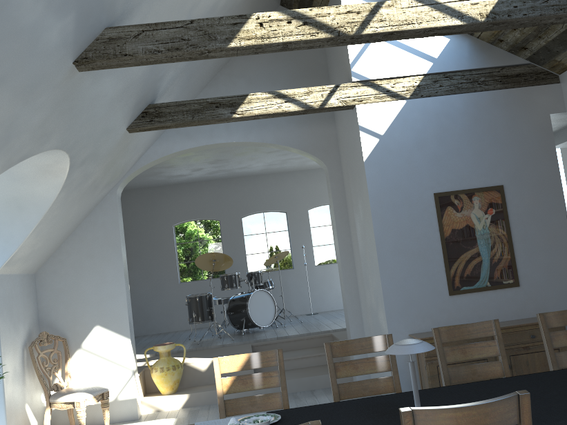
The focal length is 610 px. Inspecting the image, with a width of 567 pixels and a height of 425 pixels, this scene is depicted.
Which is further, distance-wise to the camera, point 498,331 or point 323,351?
point 323,351

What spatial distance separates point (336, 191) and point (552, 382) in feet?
14.4

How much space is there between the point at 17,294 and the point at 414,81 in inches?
187

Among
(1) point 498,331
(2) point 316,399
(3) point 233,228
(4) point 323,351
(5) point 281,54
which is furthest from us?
(3) point 233,228

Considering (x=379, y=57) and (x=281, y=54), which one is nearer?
(x=379, y=57)

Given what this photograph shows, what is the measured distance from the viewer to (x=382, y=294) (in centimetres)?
614

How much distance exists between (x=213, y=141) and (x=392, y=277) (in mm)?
2784

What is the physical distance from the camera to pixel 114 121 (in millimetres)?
5710

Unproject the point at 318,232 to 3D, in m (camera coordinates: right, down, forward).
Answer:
(0.72, 0.41, 12.74)

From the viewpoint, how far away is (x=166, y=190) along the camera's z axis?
12498 mm

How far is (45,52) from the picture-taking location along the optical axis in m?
3.77

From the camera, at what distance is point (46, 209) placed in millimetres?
5919

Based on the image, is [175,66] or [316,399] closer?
[175,66]

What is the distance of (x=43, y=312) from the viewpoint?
7123 millimetres

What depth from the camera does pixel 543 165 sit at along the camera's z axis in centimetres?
638

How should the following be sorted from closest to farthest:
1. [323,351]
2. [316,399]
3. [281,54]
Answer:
[316,399]
[281,54]
[323,351]

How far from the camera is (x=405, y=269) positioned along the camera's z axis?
6174 mm

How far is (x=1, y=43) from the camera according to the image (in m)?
3.33

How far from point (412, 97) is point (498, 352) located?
3.09 metres

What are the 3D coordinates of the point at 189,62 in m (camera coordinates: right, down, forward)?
(-0.97, -1.55, 6.29)

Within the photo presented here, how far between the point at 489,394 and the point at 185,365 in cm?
530

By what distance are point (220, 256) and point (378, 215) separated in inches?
166

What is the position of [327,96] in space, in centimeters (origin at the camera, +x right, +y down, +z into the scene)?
(46, -119, 631)
